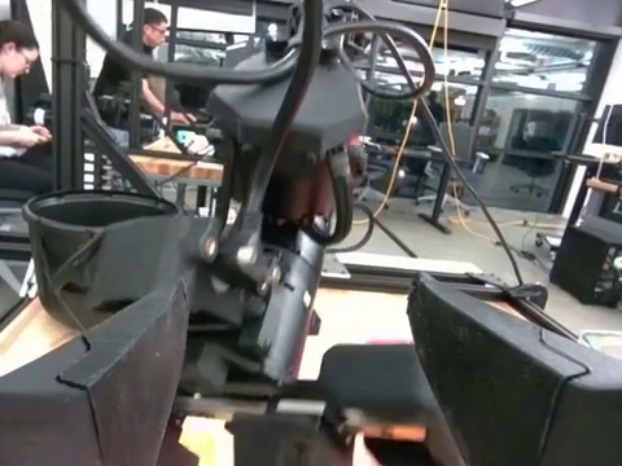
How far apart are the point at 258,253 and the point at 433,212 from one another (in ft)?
15.34

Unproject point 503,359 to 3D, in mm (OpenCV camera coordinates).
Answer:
(34, 22, 79)

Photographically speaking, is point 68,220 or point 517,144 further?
point 517,144

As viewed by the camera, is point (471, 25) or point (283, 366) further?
point (471, 25)

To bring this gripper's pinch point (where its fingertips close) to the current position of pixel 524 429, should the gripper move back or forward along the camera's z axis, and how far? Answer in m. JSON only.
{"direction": "back", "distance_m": 0.036}

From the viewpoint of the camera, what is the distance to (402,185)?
501.8cm

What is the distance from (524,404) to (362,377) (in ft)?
0.23

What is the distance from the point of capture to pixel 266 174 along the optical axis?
6.70 inches

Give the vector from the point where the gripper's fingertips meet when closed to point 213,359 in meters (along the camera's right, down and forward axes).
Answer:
(-0.037, 0.031, 0.049)

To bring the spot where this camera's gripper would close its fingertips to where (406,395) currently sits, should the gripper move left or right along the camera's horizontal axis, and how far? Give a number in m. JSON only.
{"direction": "right", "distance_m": 0.029}

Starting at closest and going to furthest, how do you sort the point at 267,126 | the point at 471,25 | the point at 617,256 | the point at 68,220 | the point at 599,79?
the point at 267,126
the point at 68,220
the point at 617,256
the point at 471,25
the point at 599,79

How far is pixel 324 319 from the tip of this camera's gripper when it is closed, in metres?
0.48

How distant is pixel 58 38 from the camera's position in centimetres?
50.9

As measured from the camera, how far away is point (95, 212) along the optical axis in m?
0.52

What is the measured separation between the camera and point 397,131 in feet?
15.32

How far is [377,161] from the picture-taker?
177.69 inches

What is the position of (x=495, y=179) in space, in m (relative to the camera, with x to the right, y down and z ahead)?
(2.225, -0.658, 5.337)

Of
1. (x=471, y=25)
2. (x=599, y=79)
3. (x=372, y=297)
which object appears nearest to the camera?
(x=372, y=297)

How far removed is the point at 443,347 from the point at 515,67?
5.73m

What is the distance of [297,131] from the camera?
16.1 centimetres

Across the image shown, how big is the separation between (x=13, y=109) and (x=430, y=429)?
2.46 m

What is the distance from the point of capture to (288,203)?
19.1 centimetres

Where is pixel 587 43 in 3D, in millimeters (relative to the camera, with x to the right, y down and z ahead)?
(3084, -2133, 4983)

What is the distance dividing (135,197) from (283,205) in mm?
419

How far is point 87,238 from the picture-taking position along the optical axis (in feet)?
1.28

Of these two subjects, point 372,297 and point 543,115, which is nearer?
point 372,297

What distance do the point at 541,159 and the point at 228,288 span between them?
5.95 meters
